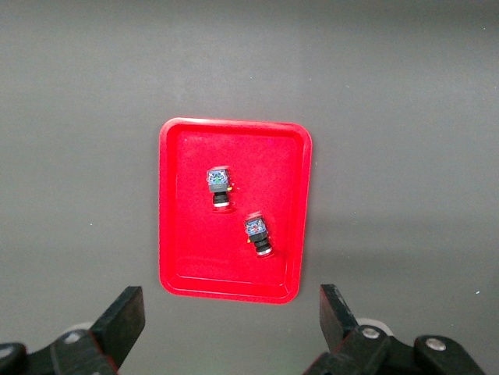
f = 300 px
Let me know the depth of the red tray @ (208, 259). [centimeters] 59.2 cm
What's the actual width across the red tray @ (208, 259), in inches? 10.6 in
